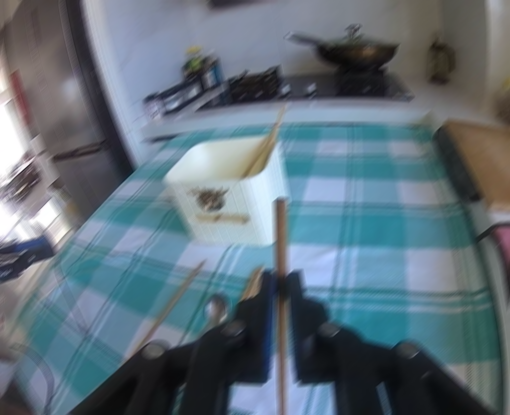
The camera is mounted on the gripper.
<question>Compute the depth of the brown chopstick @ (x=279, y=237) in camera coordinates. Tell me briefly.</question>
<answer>Maybe 12.9 centimetres.</answer>
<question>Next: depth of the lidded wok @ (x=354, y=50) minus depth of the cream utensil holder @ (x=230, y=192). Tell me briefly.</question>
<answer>32.1 centimetres farther.</answer>
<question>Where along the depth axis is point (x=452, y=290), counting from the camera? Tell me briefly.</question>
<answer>About 24.2 centimetres.</answer>
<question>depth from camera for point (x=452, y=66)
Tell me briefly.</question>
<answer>That's 68.3 centimetres.</answer>
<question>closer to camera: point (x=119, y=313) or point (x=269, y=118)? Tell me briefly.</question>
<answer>Going with point (x=119, y=313).</answer>
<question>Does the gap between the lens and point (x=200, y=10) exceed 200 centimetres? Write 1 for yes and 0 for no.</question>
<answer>0</answer>
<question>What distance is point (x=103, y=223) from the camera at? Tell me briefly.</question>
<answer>Close to 54.8 centimetres.</answer>
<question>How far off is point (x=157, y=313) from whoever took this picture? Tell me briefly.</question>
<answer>I'd estimate 33.2 centimetres.</answer>
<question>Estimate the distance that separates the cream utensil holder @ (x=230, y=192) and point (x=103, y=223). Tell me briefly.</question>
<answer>Estimated: 40.6 centimetres.</answer>
